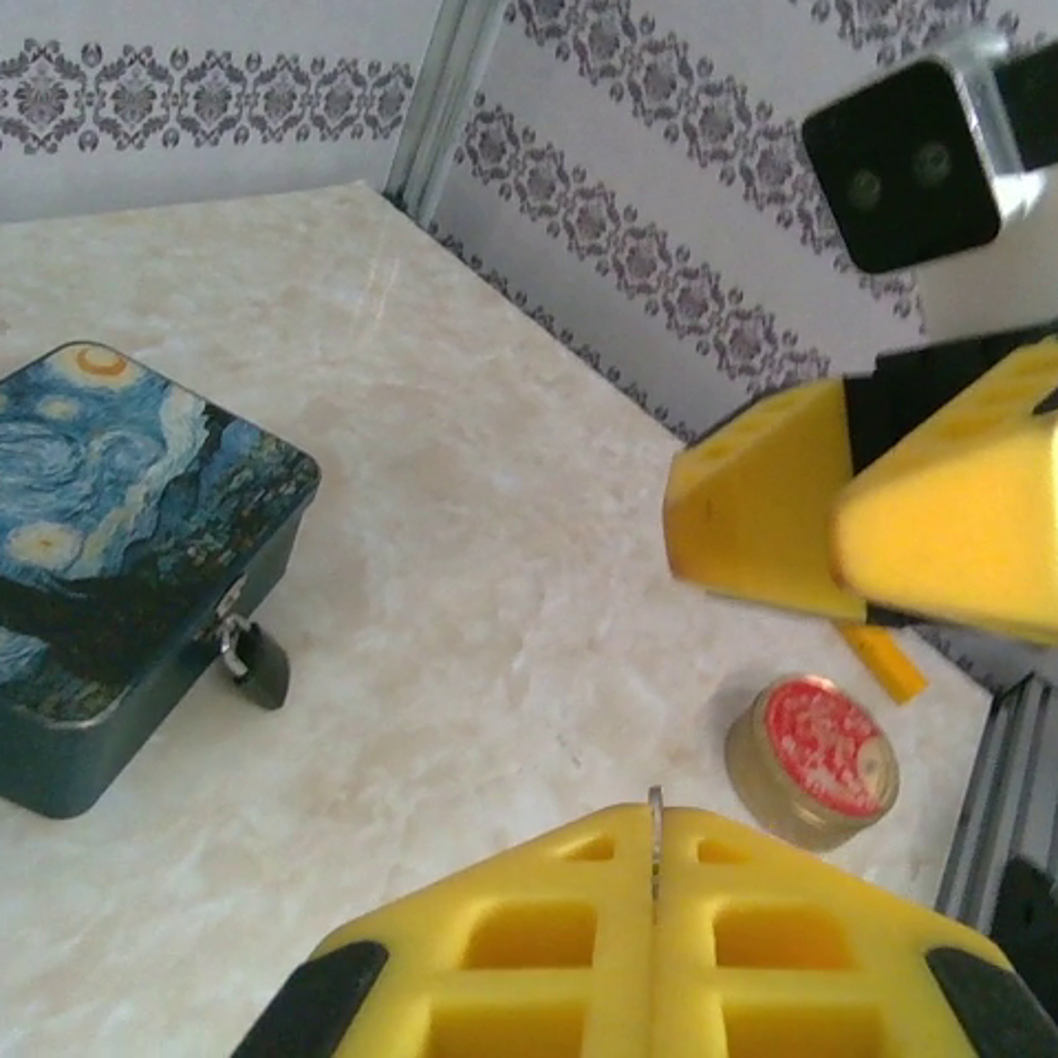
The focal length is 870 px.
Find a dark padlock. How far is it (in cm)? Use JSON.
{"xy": [258, 666], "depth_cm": 38.6}
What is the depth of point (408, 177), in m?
0.82
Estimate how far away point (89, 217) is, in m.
0.58
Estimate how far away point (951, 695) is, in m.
0.67
